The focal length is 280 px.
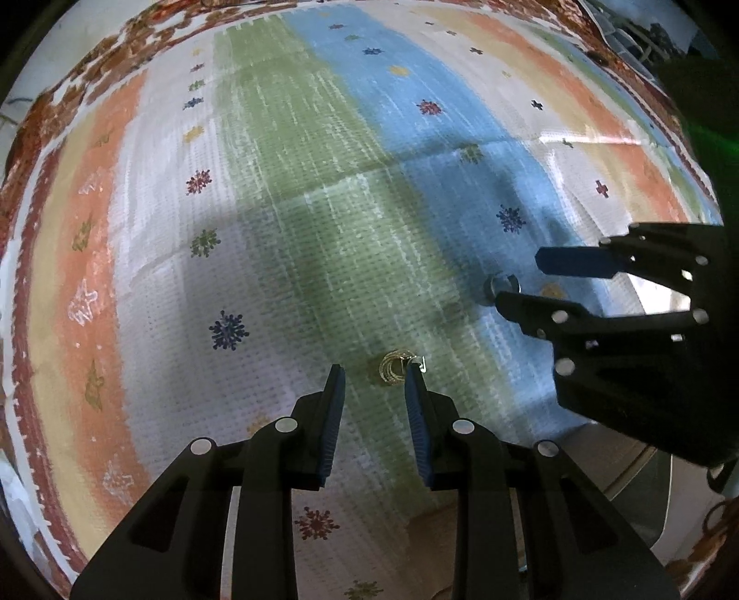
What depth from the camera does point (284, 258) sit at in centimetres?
15.4

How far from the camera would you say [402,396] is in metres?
0.144

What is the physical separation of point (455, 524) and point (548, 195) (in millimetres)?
238

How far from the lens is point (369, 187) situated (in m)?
0.168

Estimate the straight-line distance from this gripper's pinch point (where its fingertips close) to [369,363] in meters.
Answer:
0.017

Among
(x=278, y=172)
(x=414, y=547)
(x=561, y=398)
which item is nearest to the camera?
(x=561, y=398)

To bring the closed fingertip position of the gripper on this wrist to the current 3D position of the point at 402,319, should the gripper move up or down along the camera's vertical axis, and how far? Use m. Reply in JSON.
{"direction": "up", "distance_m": 0.027}

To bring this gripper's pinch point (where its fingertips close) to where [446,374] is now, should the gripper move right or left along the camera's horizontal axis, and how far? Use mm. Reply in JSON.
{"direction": "right", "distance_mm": 39}

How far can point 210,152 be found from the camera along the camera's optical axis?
6.65 inches

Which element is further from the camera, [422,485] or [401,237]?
[401,237]

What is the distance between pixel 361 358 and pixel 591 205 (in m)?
0.233

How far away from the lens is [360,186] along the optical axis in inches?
6.60

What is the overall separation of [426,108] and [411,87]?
34 mm

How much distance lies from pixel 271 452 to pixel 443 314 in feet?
0.382

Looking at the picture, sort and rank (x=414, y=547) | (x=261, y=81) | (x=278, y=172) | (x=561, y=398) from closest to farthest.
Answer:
(x=561, y=398)
(x=414, y=547)
(x=278, y=172)
(x=261, y=81)

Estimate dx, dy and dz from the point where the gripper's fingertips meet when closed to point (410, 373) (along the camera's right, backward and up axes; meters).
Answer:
(0.015, 0.019, 0.007)

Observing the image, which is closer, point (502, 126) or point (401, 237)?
point (401, 237)

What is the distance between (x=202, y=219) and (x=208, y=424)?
0.127m

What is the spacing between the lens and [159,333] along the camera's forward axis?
13.6 centimetres

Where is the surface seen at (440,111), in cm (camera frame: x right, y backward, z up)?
(5.5, -19.3, 16.1)

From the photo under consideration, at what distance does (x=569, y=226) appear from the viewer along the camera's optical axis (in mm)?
176

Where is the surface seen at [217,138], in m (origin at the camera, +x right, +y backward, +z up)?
(-0.125, -0.173, 0.132)

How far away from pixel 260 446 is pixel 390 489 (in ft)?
0.313

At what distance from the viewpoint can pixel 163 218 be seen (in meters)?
0.154

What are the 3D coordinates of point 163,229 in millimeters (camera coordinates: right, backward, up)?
(-146, -152, 52)

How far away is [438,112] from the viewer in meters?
0.192

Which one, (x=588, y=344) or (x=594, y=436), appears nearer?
(x=588, y=344)
